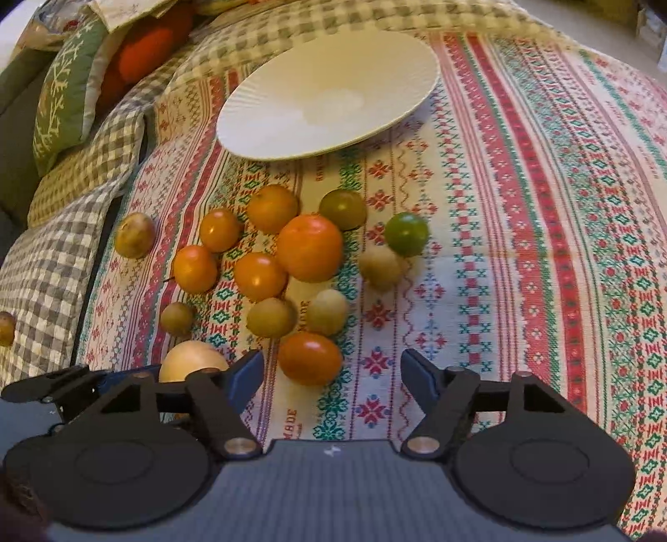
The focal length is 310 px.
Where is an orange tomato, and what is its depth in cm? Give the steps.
Position in the image: (309, 245)
Endpoints: (309, 214), (309, 282)
Apparent span = 282 − 214 = 68 px
True span ≈ 4.3 cm
Depth = focal length × true span / apparent span = 310 × 4.3 / 68 = 19.6 cm
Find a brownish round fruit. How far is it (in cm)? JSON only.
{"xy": [135, 234], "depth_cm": 26.5}
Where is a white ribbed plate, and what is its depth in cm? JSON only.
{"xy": [334, 91], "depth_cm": 27.7}
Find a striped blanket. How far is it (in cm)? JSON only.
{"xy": [531, 162], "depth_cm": 19.3}
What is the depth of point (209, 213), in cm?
23.3
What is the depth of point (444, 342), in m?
0.168
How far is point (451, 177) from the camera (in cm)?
20.4
